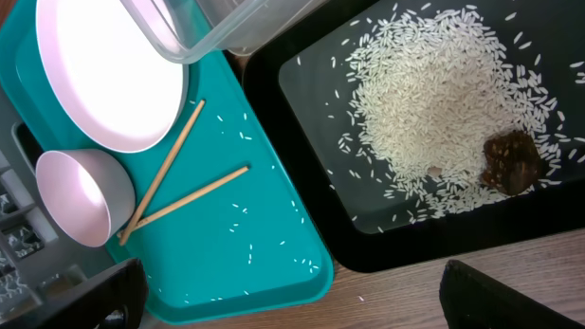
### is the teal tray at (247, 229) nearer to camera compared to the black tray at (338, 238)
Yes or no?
No

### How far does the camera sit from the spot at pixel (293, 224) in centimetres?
29.6 cm

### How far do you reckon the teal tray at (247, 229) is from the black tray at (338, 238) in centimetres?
9.8 cm

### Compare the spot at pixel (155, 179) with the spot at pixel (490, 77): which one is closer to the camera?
The spot at pixel (490, 77)

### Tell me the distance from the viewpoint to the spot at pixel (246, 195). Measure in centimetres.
30.5 cm

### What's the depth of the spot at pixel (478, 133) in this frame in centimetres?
20.9 cm

